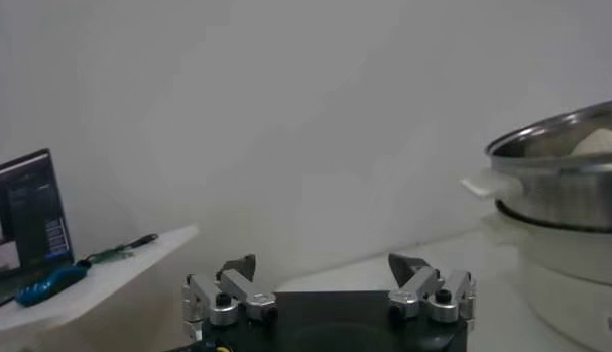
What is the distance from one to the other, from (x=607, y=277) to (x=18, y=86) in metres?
1.183

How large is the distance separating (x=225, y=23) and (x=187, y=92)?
0.584 ft

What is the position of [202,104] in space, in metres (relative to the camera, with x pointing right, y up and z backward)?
(-0.244, 0.168, -0.779)

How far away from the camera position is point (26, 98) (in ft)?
2.728

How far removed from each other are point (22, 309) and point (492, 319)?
66.8 centimetres

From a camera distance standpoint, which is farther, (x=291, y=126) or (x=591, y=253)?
(x=291, y=126)

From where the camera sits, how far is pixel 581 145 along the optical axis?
0.431 m

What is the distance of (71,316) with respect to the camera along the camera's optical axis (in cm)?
39.7

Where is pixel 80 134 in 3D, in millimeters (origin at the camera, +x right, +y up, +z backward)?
(-573, 105, -832)

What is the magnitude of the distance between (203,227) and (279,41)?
0.482 metres

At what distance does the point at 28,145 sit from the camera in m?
0.854

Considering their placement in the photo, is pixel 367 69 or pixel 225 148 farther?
pixel 225 148

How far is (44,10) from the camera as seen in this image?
784mm

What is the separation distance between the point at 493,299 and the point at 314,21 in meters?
0.622

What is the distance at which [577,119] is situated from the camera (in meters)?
0.479

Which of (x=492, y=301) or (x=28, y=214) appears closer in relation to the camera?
(x=492, y=301)

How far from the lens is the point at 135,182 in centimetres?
83.6

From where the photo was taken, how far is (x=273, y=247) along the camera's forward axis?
82.4cm

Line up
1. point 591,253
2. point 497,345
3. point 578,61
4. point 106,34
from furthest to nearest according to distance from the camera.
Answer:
point 106,34 → point 578,61 → point 497,345 → point 591,253

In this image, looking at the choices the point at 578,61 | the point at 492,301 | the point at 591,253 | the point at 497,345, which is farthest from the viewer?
the point at 578,61

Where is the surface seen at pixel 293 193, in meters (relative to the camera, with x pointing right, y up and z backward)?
(-0.029, -0.041, -0.791)

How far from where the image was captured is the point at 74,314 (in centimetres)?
39.8

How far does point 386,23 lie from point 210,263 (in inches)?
27.73
